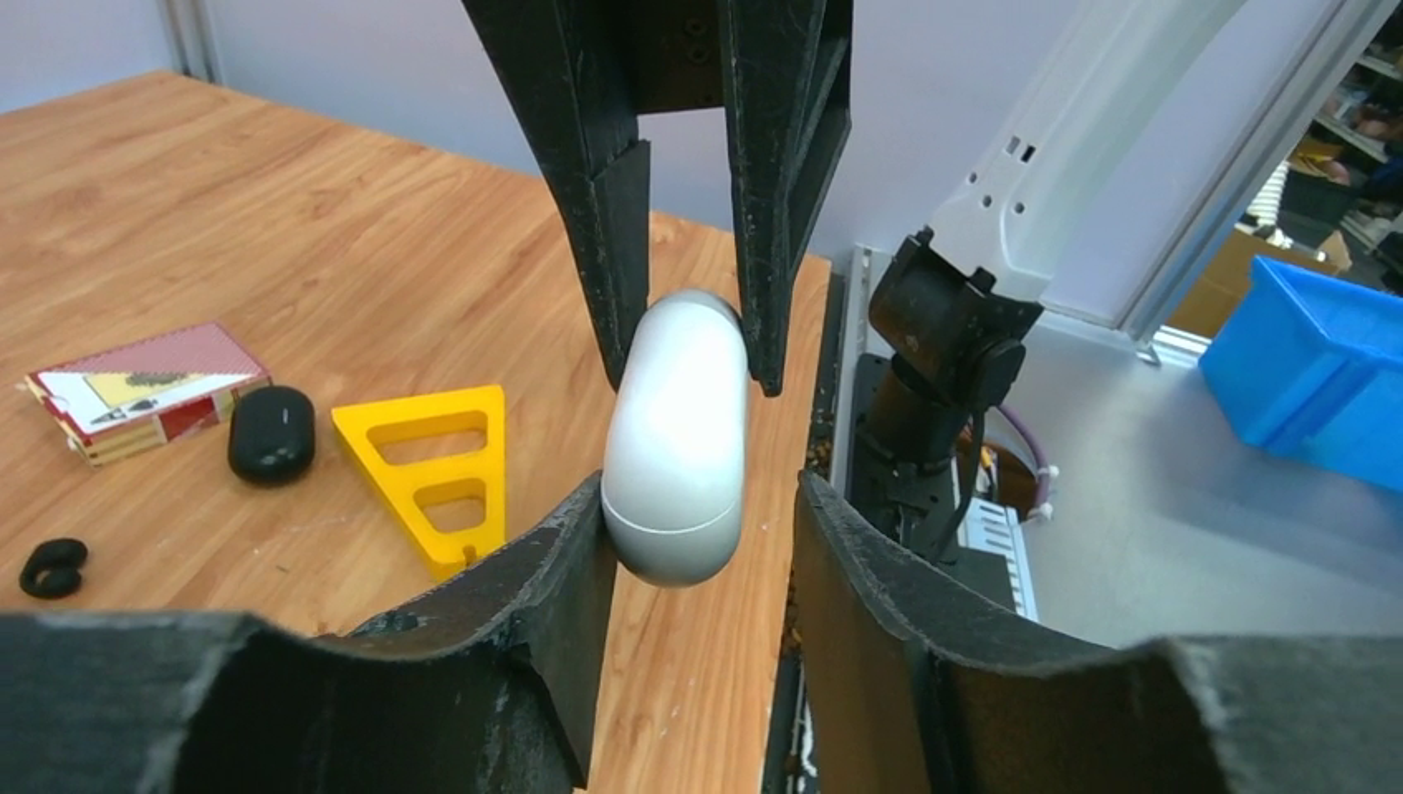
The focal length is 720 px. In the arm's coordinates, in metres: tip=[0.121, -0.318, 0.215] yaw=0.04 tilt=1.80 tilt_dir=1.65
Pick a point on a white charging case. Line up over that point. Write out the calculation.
White charging case: at (674, 450)
Going straight down, the gripper lands at: (707, 487)
Error right in the image ~ -0.011 m
Error up in the image ~ -0.023 m (measured parallel to the ground, though from here the point appears above the landing spot)
Image right, in the arm's axes = (cos(yaw), sin(yaw)) = (cos(0.04), sin(0.04)) = (0.999, 0.040)
Image up, in the arm's axes = (-sin(yaw), cos(yaw)) = (-0.040, 0.999)
Move = error right * image right + error up * image up = -0.011 * (0.999, 0.040) + (-0.023) * (-0.040, 0.999) = (-0.010, -0.023) m
Target = tip + move = (0.121, -0.318) + (-0.010, -0.023) = (0.111, -0.341) m
Length of the move = sqrt((-0.010)**2 + (-0.023)**2) = 0.025 m
Already lined up (within 0.02 m)? 0.025 >= 0.02, so no
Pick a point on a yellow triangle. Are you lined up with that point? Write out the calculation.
Yellow triangle: at (421, 483)
Going straight down, the gripper lands at: (707, 487)
Error right in the image ~ -0.118 m
Error up in the image ~ 0.161 m
Image right, in the arm's axes = (cos(yaw), sin(yaw)) = (cos(0.04), sin(0.04)) = (0.999, 0.040)
Image up, in the arm's axes = (-sin(yaw), cos(yaw)) = (-0.040, 0.999)
Move = error right * image right + error up * image up = -0.118 * (0.999, 0.040) + 0.161 * (-0.040, 0.999) = (-0.124, 0.156) m
Target = tip + move = (0.121, -0.318) + (-0.124, 0.156) = (-0.003, -0.162) m
Length of the move = sqrt((-0.124)**2 + 0.156**2) = 0.199 m
Lined up (within 0.02 m)? 0.199 >= 0.02, so no
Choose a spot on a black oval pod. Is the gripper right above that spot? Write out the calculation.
Black oval pod: at (275, 414)
Going straight down, the gripper lands at: (707, 487)
Error right in the image ~ -0.201 m
Error up in the image ~ 0.187 m
Image right, in the arm's axes = (cos(yaw), sin(yaw)) = (cos(0.04), sin(0.04)) = (0.999, 0.040)
Image up, in the arm's axes = (-sin(yaw), cos(yaw)) = (-0.040, 0.999)
Move = error right * image right + error up * image up = -0.201 * (0.999, 0.040) + 0.187 * (-0.040, 0.999) = (-0.208, 0.179) m
Target = tip + move = (0.121, -0.318) + (-0.208, 0.179) = (-0.087, -0.139) m
Length of the move = sqrt((-0.208)**2 + 0.179**2) = 0.274 m
Lined up (within 0.02 m)? 0.274 >= 0.02, so no
